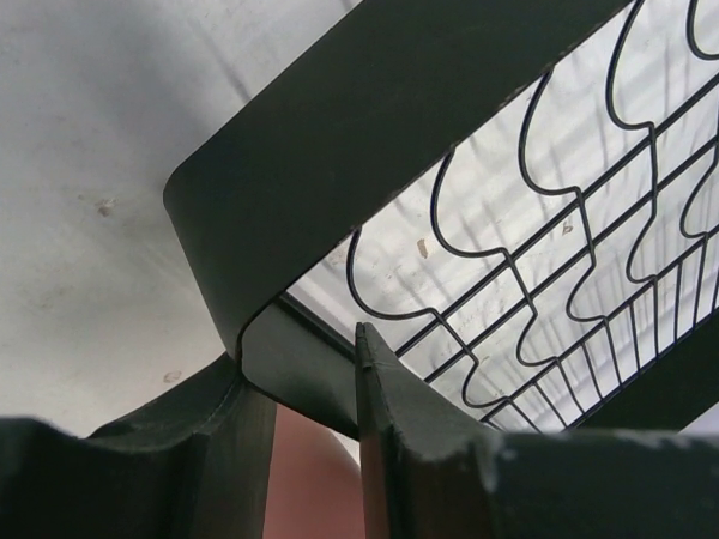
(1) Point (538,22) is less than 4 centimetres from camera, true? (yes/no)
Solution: no
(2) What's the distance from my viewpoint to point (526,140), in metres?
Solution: Around 0.203 metres.
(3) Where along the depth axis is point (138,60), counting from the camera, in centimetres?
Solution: Maybe 11.5 centimetres.
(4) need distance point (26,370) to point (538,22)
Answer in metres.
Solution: 0.163 metres
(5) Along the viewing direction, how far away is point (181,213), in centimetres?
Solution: About 12.4 centimetres.
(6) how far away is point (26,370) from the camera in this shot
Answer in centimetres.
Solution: 15.1 centimetres, roughly.
